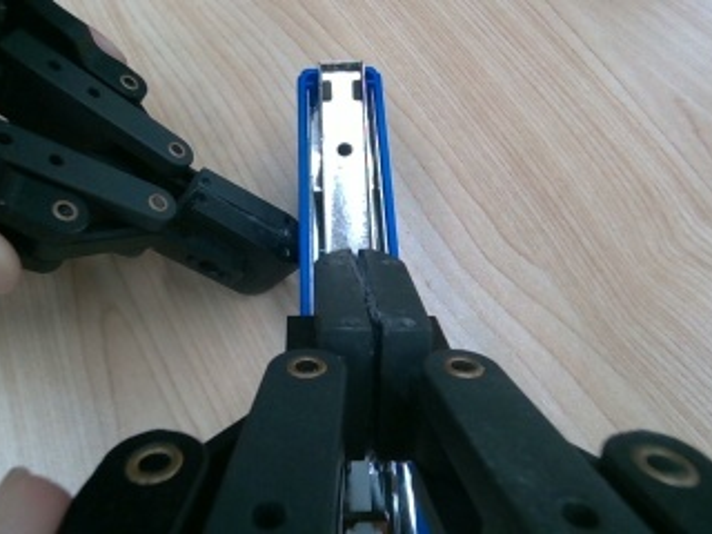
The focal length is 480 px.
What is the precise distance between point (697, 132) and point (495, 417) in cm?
18.1

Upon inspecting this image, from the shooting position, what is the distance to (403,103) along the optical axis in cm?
19.0

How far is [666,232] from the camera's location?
0.557ft

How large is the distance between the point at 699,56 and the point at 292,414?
234mm

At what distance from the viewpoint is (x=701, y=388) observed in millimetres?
147

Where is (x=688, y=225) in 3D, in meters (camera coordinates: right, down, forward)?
(0.111, -0.014, 0.171)

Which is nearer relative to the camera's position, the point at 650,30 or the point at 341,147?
the point at 341,147

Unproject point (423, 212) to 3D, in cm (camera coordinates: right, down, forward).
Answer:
(2.3, -1.9, 16.8)

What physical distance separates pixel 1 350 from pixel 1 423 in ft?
0.075

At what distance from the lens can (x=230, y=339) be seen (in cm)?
14.5

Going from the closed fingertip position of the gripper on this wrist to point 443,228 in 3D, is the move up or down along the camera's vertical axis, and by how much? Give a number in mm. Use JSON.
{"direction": "up", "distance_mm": 22}

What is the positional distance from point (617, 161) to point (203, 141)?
15.2 cm

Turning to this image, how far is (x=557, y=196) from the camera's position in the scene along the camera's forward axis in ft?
0.570

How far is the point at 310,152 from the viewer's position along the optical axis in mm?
120

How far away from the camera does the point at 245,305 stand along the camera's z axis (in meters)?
0.150

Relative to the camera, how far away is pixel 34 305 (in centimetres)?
14.6

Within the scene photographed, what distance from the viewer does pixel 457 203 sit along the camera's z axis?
0.560 feet

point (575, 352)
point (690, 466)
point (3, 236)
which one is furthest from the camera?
point (575, 352)

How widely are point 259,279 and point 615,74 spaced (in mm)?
168

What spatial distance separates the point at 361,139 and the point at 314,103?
2.6 cm

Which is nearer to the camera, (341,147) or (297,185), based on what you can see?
(341,147)

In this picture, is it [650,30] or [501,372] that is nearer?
[501,372]

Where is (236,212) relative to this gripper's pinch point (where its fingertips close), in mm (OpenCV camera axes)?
(-31, -23, 13)

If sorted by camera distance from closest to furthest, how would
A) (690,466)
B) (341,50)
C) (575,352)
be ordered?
(690,466), (575,352), (341,50)

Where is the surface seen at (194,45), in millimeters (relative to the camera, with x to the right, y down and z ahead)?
(-69, -95, 200)

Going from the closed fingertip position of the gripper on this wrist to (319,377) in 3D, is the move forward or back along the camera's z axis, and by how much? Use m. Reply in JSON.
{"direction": "back", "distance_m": 0.044}

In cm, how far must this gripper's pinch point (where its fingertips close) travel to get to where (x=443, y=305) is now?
4.9
